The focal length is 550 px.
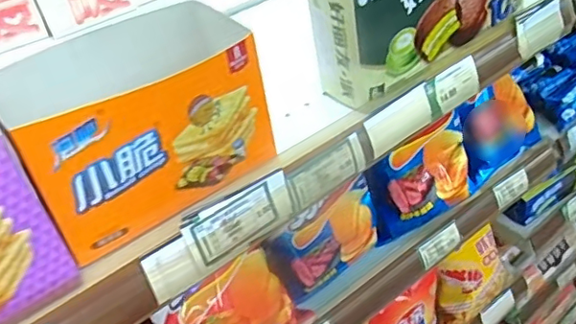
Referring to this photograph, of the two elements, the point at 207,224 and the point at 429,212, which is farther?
the point at 429,212

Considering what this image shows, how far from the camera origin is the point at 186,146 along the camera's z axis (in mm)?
375

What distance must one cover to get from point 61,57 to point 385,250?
1.227 feet

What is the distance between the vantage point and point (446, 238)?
628mm

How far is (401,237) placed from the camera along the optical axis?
0.594 metres

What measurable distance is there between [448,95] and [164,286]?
0.295 metres

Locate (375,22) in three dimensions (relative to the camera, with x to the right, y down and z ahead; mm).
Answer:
(70, -111, 430)

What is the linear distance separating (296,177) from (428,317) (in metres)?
0.395

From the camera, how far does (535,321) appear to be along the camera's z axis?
3.682ft

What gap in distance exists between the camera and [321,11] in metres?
0.442

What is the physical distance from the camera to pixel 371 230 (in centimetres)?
57.9

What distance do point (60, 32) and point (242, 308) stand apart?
16.54 inches

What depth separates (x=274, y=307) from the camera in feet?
1.689

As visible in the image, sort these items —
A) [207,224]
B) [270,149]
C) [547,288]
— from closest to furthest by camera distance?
[207,224] → [270,149] → [547,288]

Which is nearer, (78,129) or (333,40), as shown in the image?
(78,129)

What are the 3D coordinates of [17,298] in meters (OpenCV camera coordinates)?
(-0.157, 0.079, 0.346)

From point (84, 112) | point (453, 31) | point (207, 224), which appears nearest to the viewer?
point (84, 112)

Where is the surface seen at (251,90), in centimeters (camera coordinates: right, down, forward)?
(-2.5, -5.1, 39.0)

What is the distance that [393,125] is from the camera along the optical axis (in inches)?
18.56

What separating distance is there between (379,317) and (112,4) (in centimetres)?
50.7

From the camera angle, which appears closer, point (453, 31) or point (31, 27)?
point (453, 31)

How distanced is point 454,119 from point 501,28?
107mm

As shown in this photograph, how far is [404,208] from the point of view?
1.905ft
